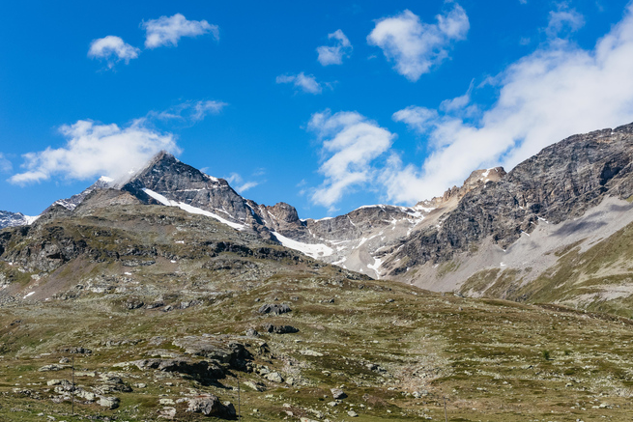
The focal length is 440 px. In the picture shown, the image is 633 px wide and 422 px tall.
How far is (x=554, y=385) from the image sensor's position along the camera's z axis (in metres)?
77.8

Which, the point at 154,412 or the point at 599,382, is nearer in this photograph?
the point at 154,412

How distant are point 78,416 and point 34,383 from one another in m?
15.9

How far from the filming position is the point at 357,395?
7143 cm

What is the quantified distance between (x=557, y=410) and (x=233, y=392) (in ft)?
153

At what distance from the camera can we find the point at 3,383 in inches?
2180

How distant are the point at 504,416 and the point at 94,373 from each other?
5858cm

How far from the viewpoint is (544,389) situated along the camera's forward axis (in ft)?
248

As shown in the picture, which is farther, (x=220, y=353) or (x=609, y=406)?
(x=220, y=353)

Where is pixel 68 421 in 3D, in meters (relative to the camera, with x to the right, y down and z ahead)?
(-23.64, 20.15, 42.79)

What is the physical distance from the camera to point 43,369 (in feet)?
223

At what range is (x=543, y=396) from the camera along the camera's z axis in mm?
71735

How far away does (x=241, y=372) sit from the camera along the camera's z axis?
7847 cm

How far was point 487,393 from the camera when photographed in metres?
75.9

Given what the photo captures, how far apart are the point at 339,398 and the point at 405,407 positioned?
33.3ft

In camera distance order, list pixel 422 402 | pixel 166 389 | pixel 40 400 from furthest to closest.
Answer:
pixel 422 402 > pixel 166 389 > pixel 40 400

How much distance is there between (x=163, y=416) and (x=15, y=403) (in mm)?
14351

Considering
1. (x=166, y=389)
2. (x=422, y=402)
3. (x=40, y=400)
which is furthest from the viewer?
(x=422, y=402)

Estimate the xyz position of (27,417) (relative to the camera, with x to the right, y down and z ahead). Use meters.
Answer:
(-26.61, 19.13, 41.44)

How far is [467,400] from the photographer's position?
2857 inches

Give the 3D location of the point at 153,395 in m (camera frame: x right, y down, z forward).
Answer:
(-20.39, 23.18, 55.85)

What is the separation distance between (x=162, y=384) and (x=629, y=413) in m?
62.7

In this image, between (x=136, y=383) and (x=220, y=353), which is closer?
(x=136, y=383)
